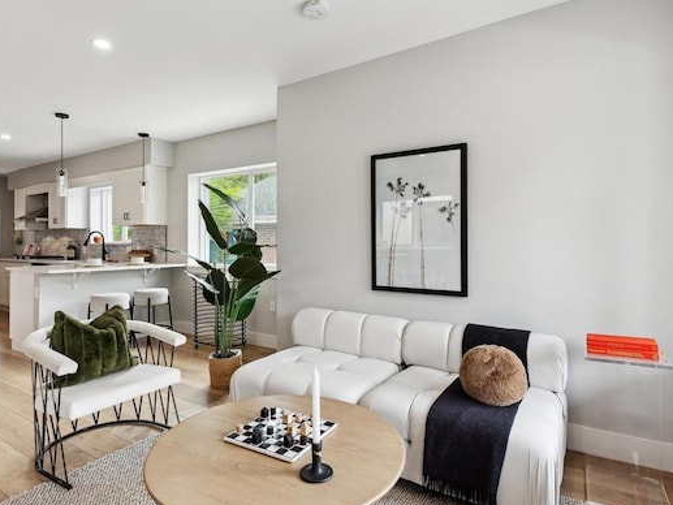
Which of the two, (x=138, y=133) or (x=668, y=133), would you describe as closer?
(x=668, y=133)

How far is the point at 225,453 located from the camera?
156cm

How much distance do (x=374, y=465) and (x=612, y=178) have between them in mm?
2039

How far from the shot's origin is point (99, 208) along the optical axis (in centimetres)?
702

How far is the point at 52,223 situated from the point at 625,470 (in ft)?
25.7

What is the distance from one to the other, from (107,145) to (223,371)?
13.6 ft

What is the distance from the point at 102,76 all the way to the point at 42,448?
2.82m

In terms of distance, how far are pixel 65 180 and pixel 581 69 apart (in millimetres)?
5137

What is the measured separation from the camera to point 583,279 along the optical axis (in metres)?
2.54

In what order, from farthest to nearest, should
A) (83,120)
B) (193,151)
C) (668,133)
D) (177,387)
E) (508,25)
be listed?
(193,151), (83,120), (177,387), (508,25), (668,133)

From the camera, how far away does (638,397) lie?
7.96 ft

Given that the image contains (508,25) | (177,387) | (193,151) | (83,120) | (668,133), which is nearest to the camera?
(668,133)

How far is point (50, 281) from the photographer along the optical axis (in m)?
4.76

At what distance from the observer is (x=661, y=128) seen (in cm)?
234

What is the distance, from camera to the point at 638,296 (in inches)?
94.7

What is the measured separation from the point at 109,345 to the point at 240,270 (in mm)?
1128

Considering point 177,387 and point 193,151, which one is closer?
point 177,387

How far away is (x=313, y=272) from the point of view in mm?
3628

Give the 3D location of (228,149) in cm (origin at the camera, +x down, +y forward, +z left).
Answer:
(-128, 531, 133)

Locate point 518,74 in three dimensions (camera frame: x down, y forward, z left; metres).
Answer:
(-1.10, 2.72, -1.13)

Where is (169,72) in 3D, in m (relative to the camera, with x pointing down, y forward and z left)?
(-1.47, 3.48, 1.36)

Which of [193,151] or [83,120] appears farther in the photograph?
[193,151]

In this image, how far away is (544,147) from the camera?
8.65 ft
